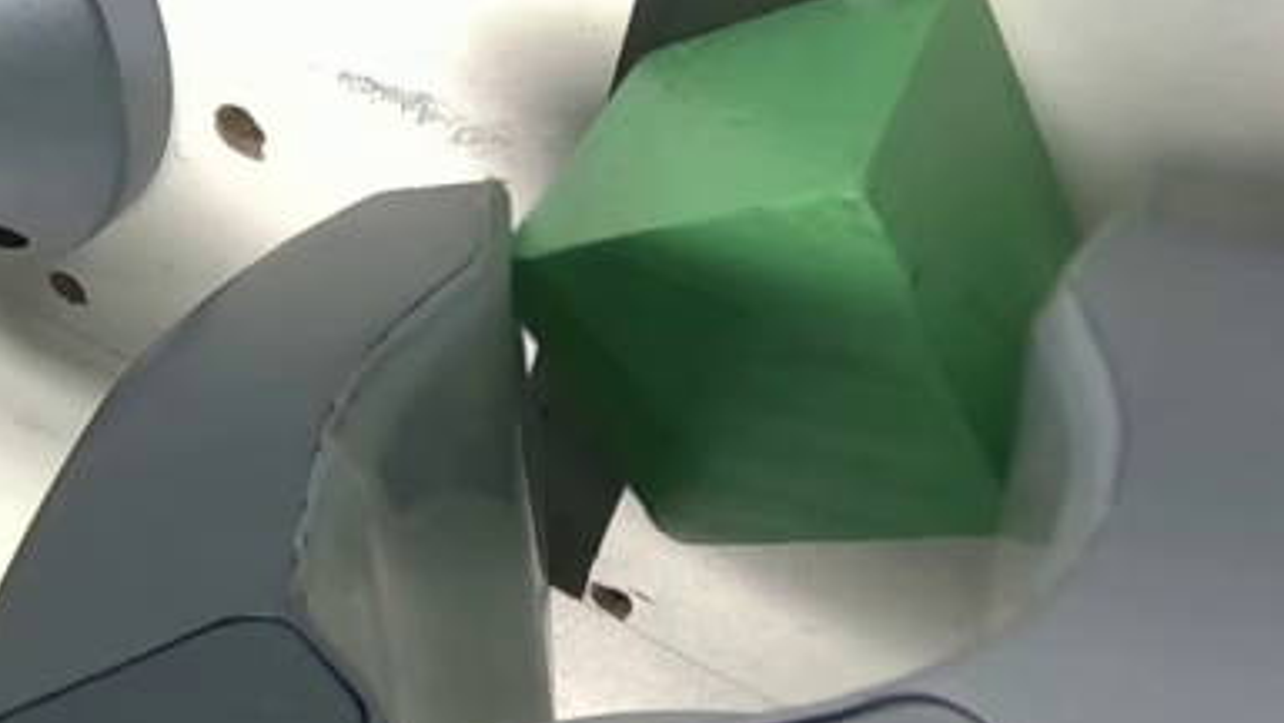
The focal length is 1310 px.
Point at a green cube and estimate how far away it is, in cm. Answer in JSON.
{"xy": [794, 259], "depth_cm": 10.7}
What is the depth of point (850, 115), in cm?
11.1
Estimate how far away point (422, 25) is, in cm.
16.4
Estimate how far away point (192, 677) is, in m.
0.072
